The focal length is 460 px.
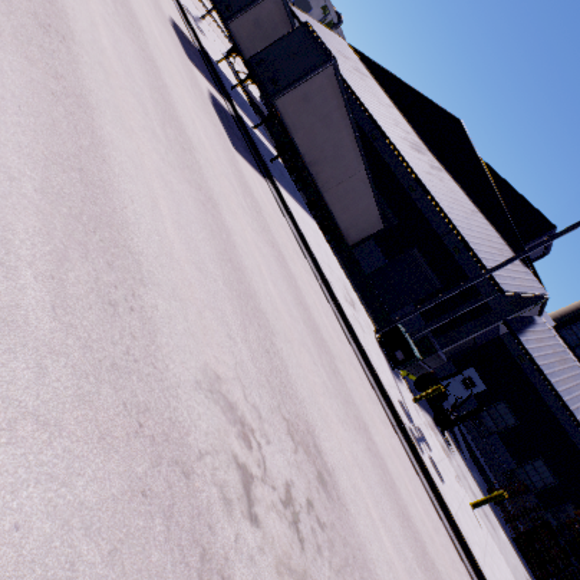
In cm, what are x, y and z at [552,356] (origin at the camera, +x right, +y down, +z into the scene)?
(1457, 356, 2801)

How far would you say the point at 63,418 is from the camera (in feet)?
10.9

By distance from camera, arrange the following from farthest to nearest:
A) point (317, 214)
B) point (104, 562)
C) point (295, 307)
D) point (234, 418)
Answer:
point (317, 214) > point (295, 307) > point (234, 418) > point (104, 562)

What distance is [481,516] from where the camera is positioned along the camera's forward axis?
19.5 meters

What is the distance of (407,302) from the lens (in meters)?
29.2

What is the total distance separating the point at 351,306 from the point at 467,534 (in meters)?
7.64

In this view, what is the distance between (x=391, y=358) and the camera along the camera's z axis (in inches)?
732

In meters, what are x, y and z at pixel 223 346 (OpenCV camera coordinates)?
(-0.95, 0.76, 6.40)

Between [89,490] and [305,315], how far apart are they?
8663 mm

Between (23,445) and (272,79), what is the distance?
55.3 feet

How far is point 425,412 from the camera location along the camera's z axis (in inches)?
850

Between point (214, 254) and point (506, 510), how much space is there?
2645 cm

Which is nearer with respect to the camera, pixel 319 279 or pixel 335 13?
pixel 319 279

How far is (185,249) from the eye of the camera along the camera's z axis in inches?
275

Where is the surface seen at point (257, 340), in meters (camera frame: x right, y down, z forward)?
(-0.57, 0.81, 7.73)

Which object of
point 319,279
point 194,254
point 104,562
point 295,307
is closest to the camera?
point 104,562

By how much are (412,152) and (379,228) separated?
221 inches

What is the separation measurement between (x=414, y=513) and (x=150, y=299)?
8.56 meters

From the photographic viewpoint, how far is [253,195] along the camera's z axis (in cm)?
1393

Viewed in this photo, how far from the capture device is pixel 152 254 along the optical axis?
19.3 feet

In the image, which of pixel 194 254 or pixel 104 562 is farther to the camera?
pixel 194 254

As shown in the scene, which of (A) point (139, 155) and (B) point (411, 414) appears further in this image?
(B) point (411, 414)

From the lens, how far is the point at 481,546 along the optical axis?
14.8 meters
